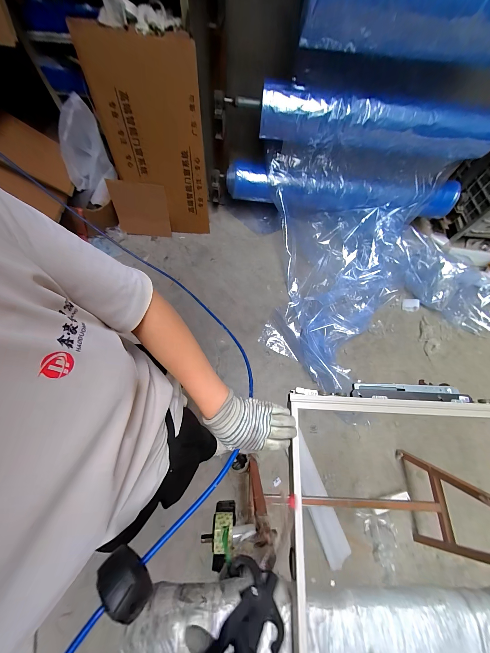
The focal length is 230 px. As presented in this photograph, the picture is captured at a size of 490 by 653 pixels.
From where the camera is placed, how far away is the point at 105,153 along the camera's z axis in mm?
1357

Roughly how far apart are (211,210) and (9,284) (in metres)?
1.838

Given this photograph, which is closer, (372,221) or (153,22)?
(153,22)

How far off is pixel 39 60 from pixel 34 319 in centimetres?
178.1

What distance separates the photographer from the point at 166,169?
4.449 ft

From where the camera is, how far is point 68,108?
121.6cm

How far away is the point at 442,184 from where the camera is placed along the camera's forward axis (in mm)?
1486

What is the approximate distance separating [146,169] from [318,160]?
3.326 ft

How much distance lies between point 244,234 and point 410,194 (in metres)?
1.107

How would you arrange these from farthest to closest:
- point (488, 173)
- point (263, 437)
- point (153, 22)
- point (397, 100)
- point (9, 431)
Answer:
point (488, 173)
point (397, 100)
point (153, 22)
point (263, 437)
point (9, 431)

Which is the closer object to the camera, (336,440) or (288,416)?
(288,416)

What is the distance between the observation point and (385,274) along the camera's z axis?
161.2 centimetres

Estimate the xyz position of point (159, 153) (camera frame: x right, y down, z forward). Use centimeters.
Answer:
(-46.9, -95.4, 128.7)

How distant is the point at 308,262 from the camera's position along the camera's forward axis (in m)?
1.665

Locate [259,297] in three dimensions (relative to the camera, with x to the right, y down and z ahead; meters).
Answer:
(0.094, -0.193, 1.555)

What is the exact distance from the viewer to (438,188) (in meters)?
1.504

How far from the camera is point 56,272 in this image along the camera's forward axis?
210 millimetres

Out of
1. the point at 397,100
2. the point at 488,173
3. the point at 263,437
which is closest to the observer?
the point at 263,437

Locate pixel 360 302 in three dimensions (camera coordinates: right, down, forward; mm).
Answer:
(779, -159, 1576)

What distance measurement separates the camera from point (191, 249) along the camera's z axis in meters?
1.645

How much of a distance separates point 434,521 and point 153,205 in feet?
7.510

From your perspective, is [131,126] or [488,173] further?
[488,173]

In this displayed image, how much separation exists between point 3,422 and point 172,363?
0.197 metres
